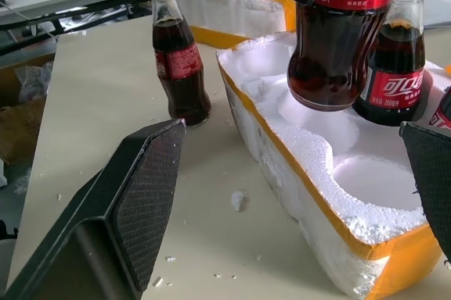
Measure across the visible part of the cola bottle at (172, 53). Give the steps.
Physical span ≈ 4.7 cm
Opposite edges: (155, 58), (196, 48)
Span in the image = √((196 - 155)² + (58 - 48)²) = 42 px
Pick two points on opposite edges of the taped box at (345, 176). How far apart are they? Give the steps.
Physical span ≈ 26.0 cm
Opposite edges: (262, 38), (411, 284)
Span in the image = √((411 - 262)² + (284 - 38)²) = 288 px
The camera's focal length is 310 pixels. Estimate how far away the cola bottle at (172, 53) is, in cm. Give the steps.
Distance = focal length × physical span / span in the image = 310 × 4.7 / 42 = 34.7 cm
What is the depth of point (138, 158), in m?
0.07
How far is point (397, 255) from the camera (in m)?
0.17
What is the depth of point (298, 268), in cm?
23.8
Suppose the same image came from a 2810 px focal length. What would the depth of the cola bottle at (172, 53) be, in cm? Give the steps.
Distance = focal length × physical span / span in the image = 2810 × 4.7 / 42 = 314.5 cm
